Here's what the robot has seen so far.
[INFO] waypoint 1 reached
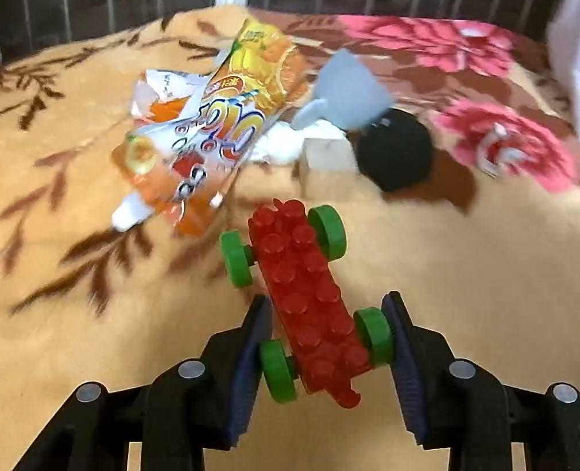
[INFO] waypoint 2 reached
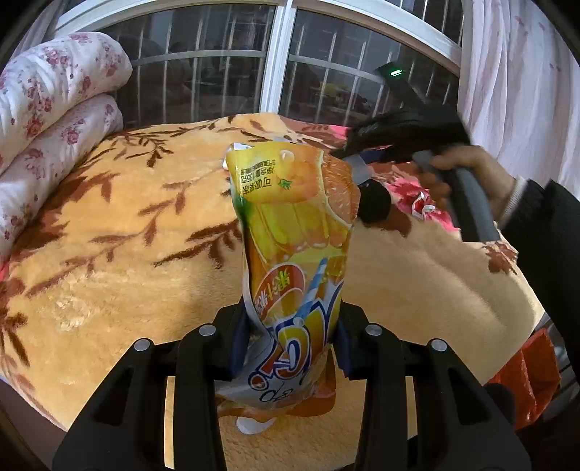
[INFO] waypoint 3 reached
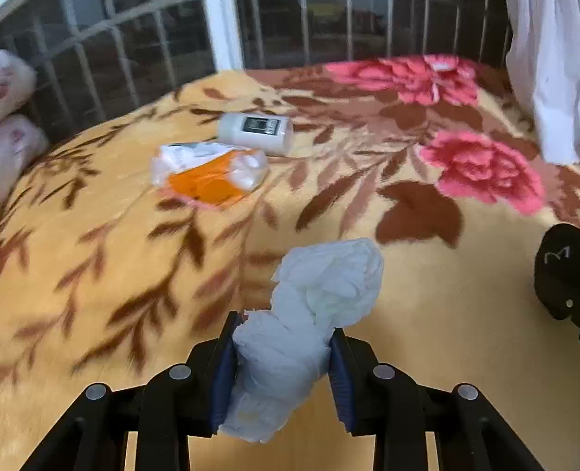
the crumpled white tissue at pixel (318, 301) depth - 92 millimeters.
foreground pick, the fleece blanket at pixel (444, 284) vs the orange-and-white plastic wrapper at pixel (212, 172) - The fleece blanket.
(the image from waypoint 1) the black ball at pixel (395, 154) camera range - 258 millimeters.
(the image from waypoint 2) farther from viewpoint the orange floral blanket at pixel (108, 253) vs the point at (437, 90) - The point at (437, 90).
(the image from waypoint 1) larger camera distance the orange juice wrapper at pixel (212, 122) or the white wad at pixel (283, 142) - The white wad.
